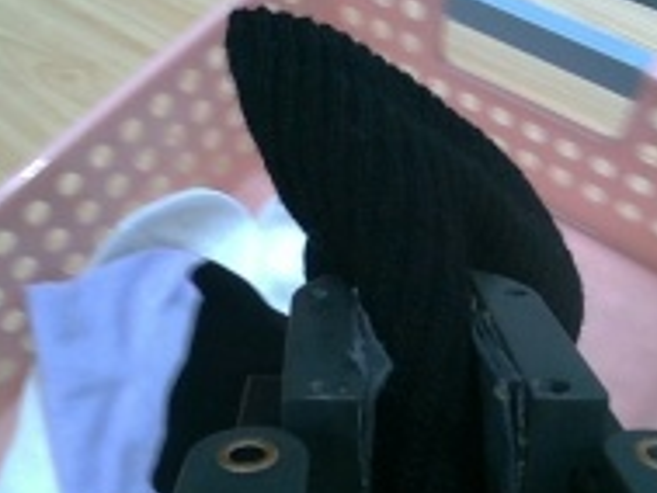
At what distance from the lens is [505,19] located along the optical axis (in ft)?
0.890

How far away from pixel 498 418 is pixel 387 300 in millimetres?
22

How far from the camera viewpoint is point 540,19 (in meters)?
0.265

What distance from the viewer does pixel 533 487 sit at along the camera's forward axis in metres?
0.076

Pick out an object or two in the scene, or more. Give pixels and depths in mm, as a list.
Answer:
- ribbed black sock (391, 203): 102 mm

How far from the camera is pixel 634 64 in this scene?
0.816 ft

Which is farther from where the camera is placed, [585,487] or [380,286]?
[380,286]

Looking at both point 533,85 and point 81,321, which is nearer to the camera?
point 81,321

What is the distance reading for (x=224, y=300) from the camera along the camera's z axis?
263 mm

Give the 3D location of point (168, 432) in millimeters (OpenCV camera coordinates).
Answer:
(-53, 63, 251)

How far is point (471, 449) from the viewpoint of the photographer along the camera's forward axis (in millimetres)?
86

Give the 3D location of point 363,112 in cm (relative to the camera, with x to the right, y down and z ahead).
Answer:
(0.5, -1.9, 11.1)

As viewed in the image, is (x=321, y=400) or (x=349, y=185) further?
(x=349, y=185)

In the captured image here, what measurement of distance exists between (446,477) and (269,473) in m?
0.025

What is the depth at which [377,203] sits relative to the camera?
102 mm

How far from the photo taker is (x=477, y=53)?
34.8cm

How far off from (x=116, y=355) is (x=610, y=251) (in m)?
0.196

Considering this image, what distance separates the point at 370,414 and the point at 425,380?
1.0cm
